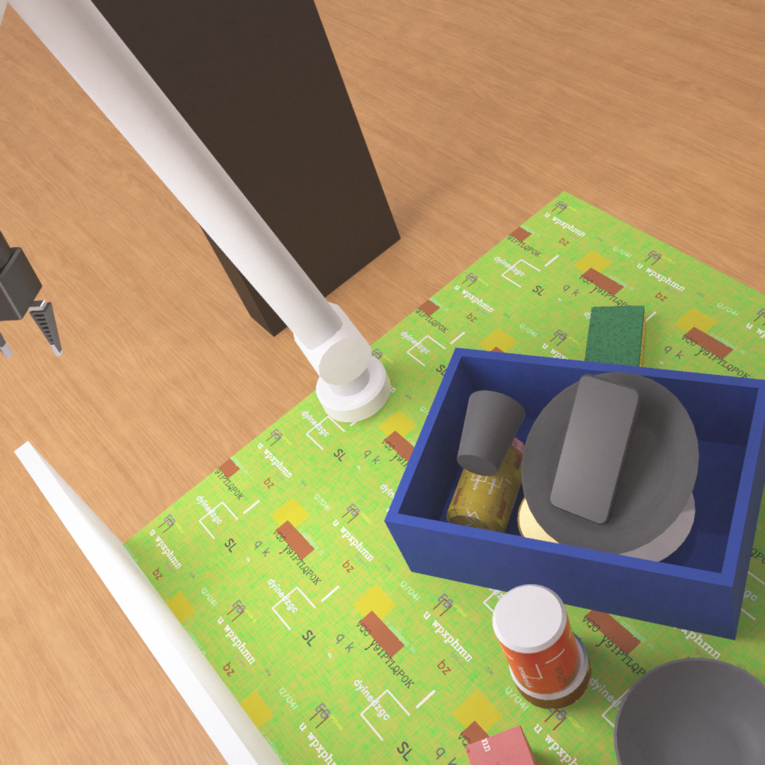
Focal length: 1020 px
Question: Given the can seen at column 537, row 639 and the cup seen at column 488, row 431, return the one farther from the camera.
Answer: The cup

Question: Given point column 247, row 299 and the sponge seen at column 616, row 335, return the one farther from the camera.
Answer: Point column 247, row 299

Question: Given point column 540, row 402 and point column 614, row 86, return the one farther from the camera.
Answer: Point column 614, row 86

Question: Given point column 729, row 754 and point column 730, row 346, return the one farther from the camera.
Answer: Point column 730, row 346

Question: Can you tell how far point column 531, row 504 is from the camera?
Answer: Approximately 1.16 m

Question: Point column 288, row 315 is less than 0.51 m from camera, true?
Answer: Nope

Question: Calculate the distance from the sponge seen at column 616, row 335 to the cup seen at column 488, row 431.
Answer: Approximately 0.28 m

